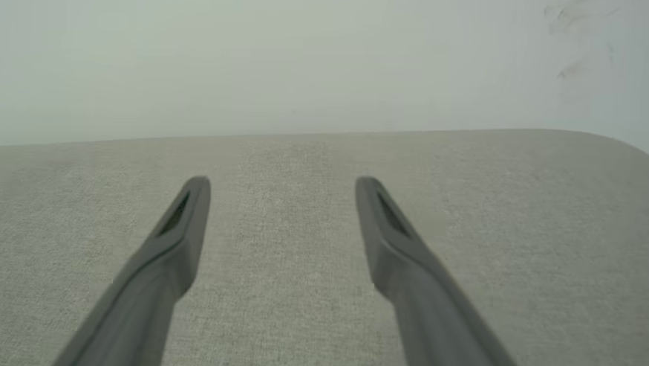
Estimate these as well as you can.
From the camera, how far is point (471, 189)?
About 14.1 inches.
How far off is point (357, 300) from point (642, 220)?
~10.0 inches
distance from point (557, 198) to point (90, 10)?
~28.4 inches
Point (642, 220) closer than point (90, 10)?
yes
Can you tell how far point (450, 196) is from the camera?
Around 13.6 inches.
